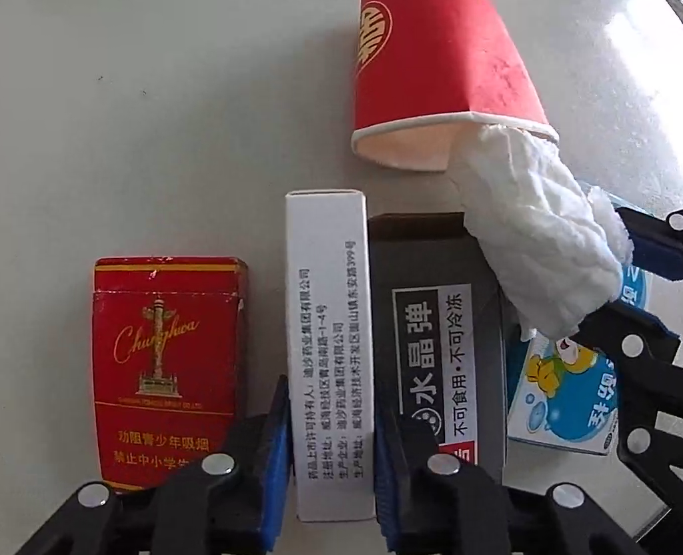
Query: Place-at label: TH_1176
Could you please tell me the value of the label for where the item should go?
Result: The label's value is TH_1176.
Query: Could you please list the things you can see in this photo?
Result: There is a red cigarette pack, a narrow white box, a dark box, a red cup, a crumpled white tissue, a blue-and-white carton and black gripper parts.
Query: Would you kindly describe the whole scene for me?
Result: Several small packages and a cup are gathered on a pale, smooth surface. Black gripper parts with blue pads reach in from the bottom, around a narrow upright item, and more black parts show at the right. A crumpled white piece sits near the cup's opening, partly covering the things behind it.
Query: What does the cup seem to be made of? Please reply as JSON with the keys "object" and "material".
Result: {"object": "cup", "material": "paper"}
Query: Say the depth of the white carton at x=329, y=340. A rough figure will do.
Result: 0.10 meters
